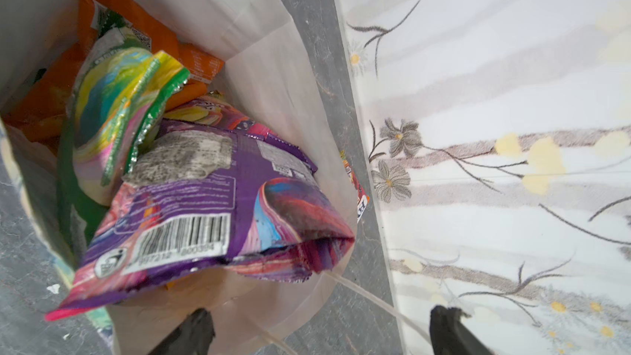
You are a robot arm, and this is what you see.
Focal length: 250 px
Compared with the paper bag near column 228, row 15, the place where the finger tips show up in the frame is lower.
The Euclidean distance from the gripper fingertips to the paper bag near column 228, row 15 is 21.4 cm.
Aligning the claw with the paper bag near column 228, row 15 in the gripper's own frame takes 7.1 cm to the left and 10.9 cm up.
